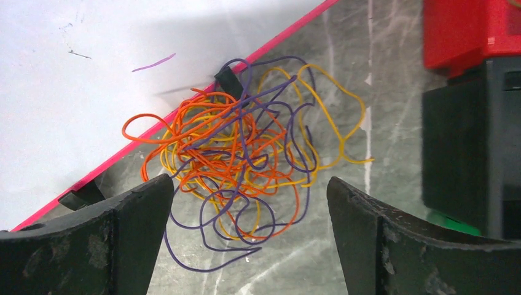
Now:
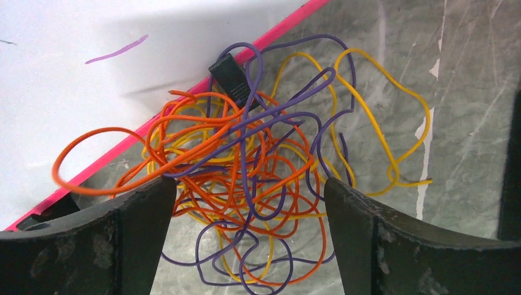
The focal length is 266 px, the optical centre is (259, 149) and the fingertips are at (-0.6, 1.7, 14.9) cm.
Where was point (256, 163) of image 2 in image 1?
[247, 147]
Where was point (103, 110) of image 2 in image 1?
[138, 105]
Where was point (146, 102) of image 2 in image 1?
[168, 100]
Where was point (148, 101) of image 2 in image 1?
[170, 99]
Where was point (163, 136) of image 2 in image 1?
[180, 124]
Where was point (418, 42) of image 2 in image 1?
[356, 62]
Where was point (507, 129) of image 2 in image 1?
[420, 120]
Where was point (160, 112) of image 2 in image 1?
[178, 107]
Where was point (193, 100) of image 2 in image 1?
[203, 98]
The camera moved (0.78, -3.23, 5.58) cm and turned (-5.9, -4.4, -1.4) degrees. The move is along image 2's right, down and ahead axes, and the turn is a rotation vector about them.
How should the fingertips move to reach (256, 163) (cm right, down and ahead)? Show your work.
In image 1: (247, 147)
Lens distortion: small
Without the rotation = (247, 147) rotated by (5.9, 4.4, 1.4) degrees = (268, 119)
Parallax in y = 119 − 163 = -44 px
Pixels from centre = 119 − 149 = -30 px
Depth = (focal length × move down − pixels from centre × move ahead) ÷ parallax = (266 × (-3.23) − (-30) × 5.58) ÷ (-44) = (-859.18 − (-167.4)) ÷ (-44) = -691.78 ÷ (-44) = 15.7 cm
Right of the camera = (x − centre x) × depth ÷ focal length = (256 − 259) × 15.7 ÷ 266 = -0.2 cm
Down from the camera = (y − centre y) × depth ÷ focal length = (163 − 149) × 15.7 ÷ 266 = 0.8 cm
From the fingertips = (right, down, depth) − fingertips = (-0.2, 0.8, 15.7) − (-0.6, 1.7, 14.9) = (0.4, -0.9, 0.8) cm
Between the fingers? maybe
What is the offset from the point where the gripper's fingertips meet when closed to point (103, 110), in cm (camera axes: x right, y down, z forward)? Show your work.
In image 1: (138, 105)
Lens distortion: small
Without the rotation = (138, 105) rotated by (5.9, 4.4, 1.4) degrees = (161, 75)
Parallax in x = 161 − 103 = 58 px
Pixels from centre = 161 − 259 = -98 px
Depth = (focal length × move right − pixels from centre × move ahead) ÷ parallax = (266 × 0.78 − (-98) × 5.58) ÷ 58 = (207.48 − (-546.84)) ÷ 58 = 754.32 ÷ 58 = 13.0 cm
Right of the camera = (x − centre x) × depth ÷ focal length = (103 − 259) × 13.0 ÷ 266 = -7.6 cm
Down from the camera = (y − centre y) × depth ÷ focal length = (110 − 149) × 13.0 ÷ 266 = -1.9 cm
From the fingertips = (right, down, depth) − fingertips = (-7.6, -1.9, 13.0) − (-0.6, 1.7, 14.9) = (-7.0, -3.6, -1.9) cm
Between the fingers? no
